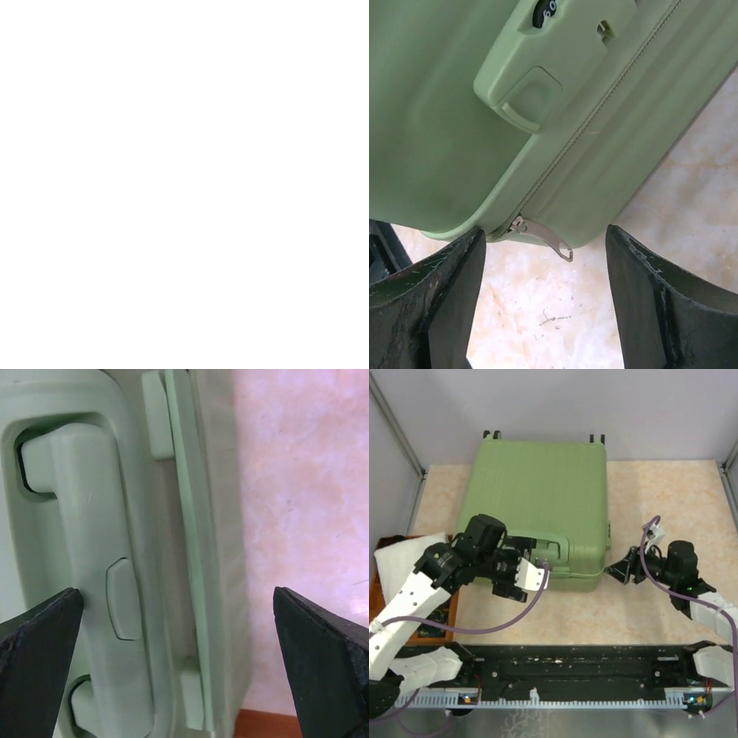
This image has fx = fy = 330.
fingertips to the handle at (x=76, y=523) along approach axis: 22 millimetres
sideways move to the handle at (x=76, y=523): 44 millimetres left
